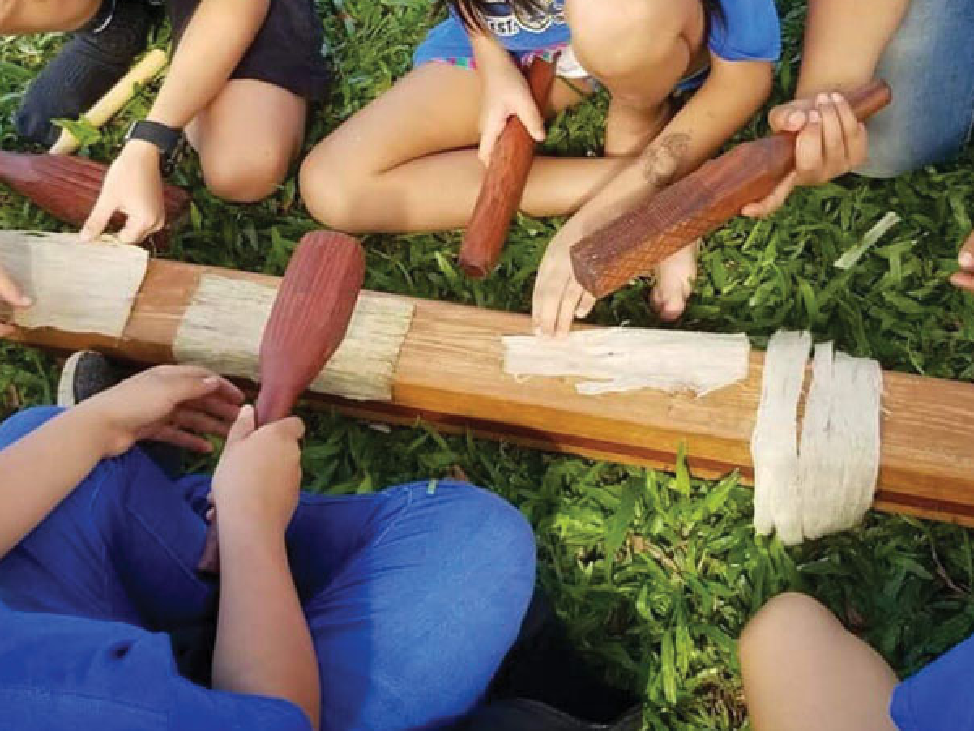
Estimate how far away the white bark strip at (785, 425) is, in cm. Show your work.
Endpoints: (785, 330), (775, 540)
Physical size ≈ 27.2 cm
Apparent size = √((785 - 775)² + (540 - 330)²) = 210 px
Focal length ≈ 1300 px
Depth = focal length × physical size / apparent size = 1300 × 27.2 / 210 = 168.4 cm
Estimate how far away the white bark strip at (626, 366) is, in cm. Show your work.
Endpoints: (502, 359), (751, 362)
Physical size ≈ 33.7 cm
Apparent size = √((751 - 502)² + (362 - 359)²) = 249 px
Depth = focal length × physical size / apparent size = 1300 × 33.7 / 249 = 175.9 cm
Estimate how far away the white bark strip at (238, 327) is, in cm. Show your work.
Endpoints: (183, 310), (399, 353)
Physical size ≈ 31.8 cm
Apparent size = √((399 - 183)² + (353 - 310)²) = 220 px
Depth = focal length × physical size / apparent size = 1300 × 31.8 / 220 = 187.9 cm
